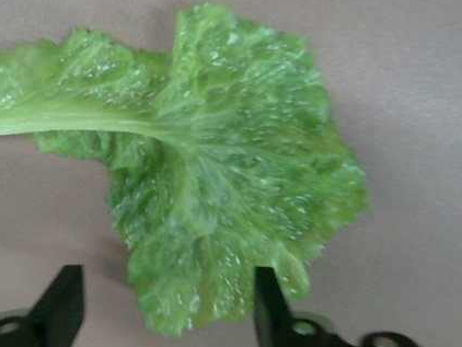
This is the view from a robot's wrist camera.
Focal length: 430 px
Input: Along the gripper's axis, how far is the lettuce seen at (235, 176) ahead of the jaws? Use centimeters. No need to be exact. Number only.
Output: 1
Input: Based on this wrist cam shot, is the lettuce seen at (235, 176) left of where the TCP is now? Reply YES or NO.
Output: NO
